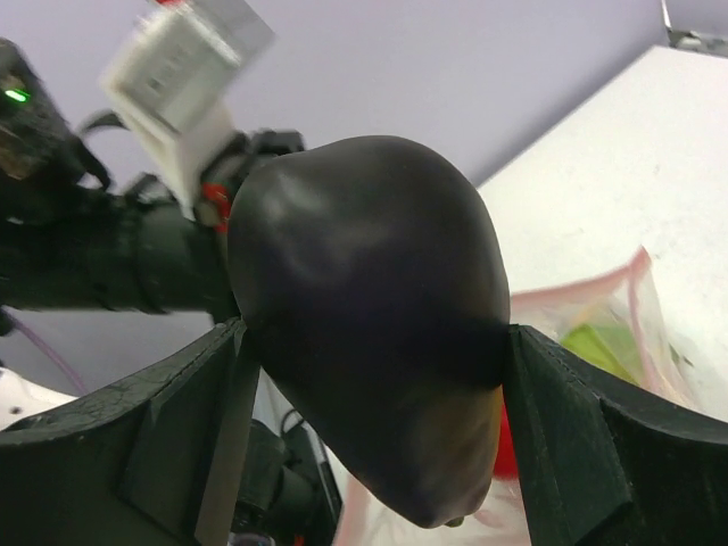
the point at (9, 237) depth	213 mm
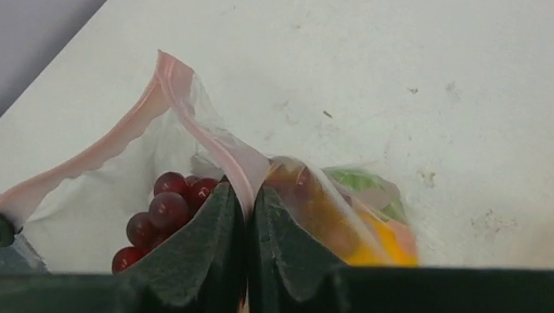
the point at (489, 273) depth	35 mm
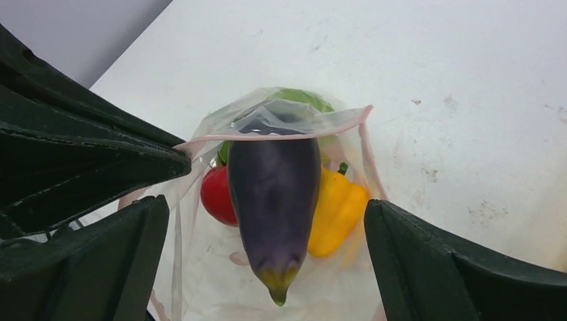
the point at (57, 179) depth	144 mm
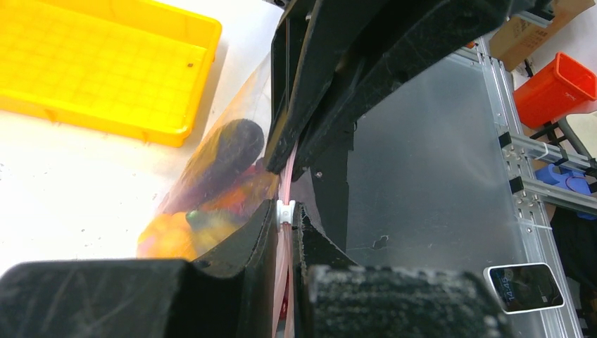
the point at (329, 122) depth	143 mm
